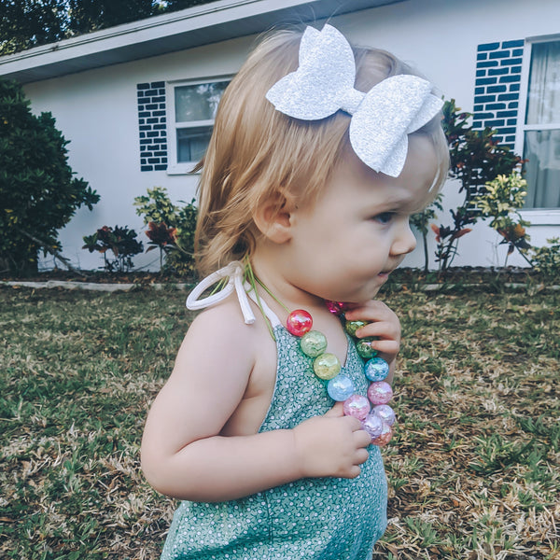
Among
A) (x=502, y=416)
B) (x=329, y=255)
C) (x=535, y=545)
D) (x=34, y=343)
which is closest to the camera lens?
(x=329, y=255)

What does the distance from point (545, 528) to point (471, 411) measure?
0.81 meters

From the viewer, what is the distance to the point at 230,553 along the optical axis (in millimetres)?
1031

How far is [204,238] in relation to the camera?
1141mm

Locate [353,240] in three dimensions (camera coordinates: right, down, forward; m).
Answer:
(0.13, -0.07, 0.91)

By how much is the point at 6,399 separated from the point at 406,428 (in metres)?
2.14

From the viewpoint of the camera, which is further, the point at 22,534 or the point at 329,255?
the point at 22,534

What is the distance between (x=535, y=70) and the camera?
5746 millimetres

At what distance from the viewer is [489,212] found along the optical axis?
504 centimetres

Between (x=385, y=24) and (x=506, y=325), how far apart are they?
166 inches

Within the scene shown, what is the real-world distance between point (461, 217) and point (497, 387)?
3.06 m

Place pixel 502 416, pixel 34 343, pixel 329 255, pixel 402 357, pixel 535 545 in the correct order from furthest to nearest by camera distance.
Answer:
pixel 34 343 → pixel 402 357 → pixel 502 416 → pixel 535 545 → pixel 329 255

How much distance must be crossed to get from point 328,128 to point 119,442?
75.1 inches

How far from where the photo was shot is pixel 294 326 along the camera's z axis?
3.25 ft

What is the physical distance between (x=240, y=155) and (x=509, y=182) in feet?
15.6

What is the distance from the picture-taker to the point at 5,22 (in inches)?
741

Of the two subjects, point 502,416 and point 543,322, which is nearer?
point 502,416

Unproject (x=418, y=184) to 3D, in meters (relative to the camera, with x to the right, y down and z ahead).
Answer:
(0.26, -0.18, 0.95)

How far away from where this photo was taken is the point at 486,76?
18.8 feet

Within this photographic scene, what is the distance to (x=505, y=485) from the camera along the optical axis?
1.90m

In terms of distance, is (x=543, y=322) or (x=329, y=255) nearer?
(x=329, y=255)

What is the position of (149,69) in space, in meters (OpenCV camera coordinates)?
(-1.95, -3.16, 7.44)

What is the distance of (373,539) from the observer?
120 cm
